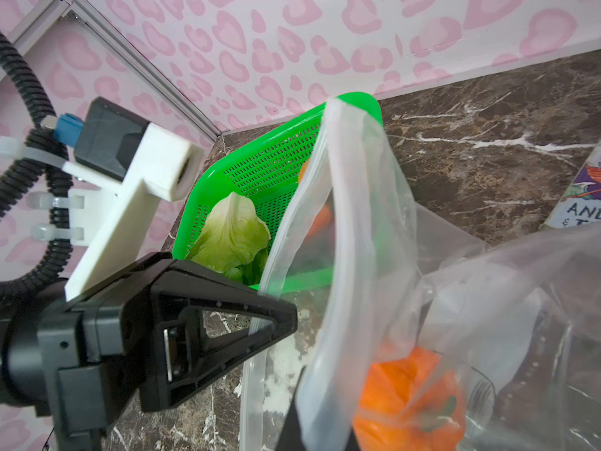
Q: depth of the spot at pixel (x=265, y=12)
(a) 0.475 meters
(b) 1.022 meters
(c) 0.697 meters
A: (a)
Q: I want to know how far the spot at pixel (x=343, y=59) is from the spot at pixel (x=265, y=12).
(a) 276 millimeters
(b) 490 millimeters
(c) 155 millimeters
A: (c)
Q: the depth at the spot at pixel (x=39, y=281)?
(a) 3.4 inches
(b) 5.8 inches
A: (b)
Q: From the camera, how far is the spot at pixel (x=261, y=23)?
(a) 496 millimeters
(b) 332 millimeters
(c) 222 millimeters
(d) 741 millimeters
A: (a)
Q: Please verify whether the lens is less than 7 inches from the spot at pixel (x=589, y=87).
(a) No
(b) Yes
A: (a)
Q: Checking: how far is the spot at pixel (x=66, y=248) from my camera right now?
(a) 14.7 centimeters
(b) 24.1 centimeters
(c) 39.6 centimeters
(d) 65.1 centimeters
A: (a)
